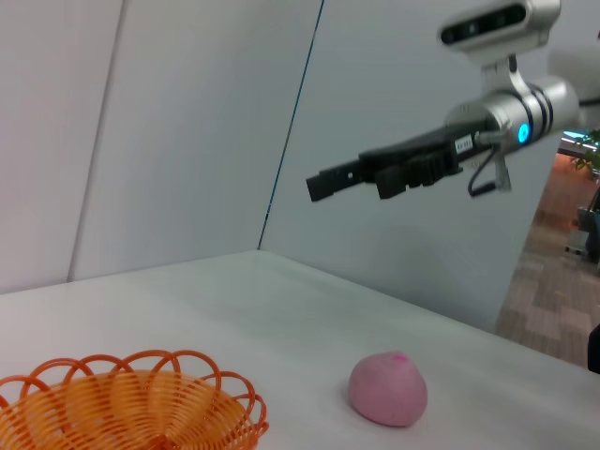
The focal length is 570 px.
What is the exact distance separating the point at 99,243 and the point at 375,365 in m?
0.322

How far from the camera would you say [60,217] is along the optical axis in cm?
55.3

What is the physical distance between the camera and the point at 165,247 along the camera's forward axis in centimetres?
71.1

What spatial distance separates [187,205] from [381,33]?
385 mm

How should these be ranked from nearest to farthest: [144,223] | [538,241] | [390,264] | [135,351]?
[135,351], [144,223], [390,264], [538,241]

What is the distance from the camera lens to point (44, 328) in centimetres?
47.1

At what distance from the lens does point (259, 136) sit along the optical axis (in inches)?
32.46

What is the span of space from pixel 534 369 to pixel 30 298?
1.832ft

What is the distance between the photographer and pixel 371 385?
0.454m

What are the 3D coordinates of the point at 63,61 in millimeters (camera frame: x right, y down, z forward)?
(-201, -146, 504)

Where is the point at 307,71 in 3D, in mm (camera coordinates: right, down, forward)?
(22, -241, 882)

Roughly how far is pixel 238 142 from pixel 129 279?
25.2 centimetres

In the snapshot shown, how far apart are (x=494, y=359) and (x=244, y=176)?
16.20 inches

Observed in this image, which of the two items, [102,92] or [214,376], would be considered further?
[102,92]

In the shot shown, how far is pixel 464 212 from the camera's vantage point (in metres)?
0.830

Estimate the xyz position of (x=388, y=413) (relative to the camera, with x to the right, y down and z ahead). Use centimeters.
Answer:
(7.4, 14.5, 44.7)

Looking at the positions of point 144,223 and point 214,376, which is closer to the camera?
point 214,376

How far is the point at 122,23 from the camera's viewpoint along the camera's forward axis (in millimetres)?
550

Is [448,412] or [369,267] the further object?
[369,267]

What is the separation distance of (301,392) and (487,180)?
480 mm

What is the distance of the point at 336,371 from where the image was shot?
1.753 feet

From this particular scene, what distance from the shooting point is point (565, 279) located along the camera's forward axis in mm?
5429

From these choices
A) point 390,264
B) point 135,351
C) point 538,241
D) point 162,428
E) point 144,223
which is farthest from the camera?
point 538,241
